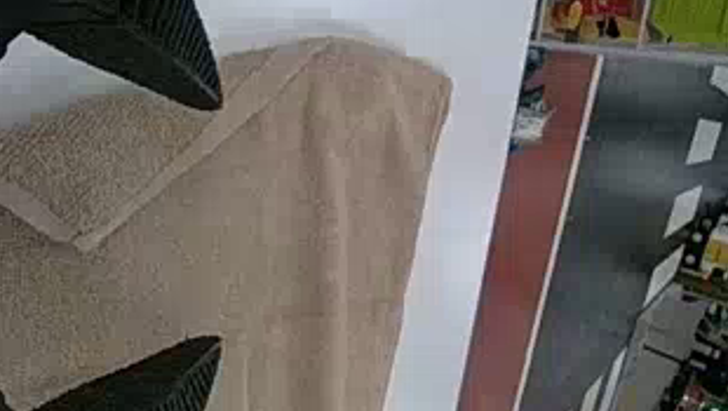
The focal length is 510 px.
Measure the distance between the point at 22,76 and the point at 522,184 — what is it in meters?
2.480

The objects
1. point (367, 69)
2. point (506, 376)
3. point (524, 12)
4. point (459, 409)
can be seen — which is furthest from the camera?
point (506, 376)

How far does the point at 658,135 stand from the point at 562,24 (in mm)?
3547

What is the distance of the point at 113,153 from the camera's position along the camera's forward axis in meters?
0.240

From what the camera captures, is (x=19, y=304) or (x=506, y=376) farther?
(x=506, y=376)

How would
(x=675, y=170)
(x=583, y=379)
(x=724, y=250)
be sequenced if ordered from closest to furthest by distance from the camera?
(x=583, y=379)
(x=675, y=170)
(x=724, y=250)

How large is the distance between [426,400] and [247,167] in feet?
1.221

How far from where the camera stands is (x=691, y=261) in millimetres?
7504

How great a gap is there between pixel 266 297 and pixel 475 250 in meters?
0.268

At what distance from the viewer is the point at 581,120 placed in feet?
9.328

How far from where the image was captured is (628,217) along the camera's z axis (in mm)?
4219

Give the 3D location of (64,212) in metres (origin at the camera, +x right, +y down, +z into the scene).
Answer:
(-0.127, 0.003, 0.230)

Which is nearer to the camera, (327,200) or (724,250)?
(327,200)

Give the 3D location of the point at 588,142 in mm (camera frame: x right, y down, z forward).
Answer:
(1392, -394, 3037)

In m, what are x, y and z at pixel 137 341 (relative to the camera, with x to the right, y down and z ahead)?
(-0.119, 0.072, 0.278)

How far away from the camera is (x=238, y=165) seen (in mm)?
303

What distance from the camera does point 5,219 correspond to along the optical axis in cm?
22.0

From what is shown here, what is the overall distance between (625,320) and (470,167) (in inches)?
227.97

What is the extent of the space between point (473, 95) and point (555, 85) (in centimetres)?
225.9

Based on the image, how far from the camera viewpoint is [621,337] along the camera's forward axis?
17.898 feet

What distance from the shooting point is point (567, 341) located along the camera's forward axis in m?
3.851

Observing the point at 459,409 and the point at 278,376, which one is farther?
the point at 459,409

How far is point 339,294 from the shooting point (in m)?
0.387
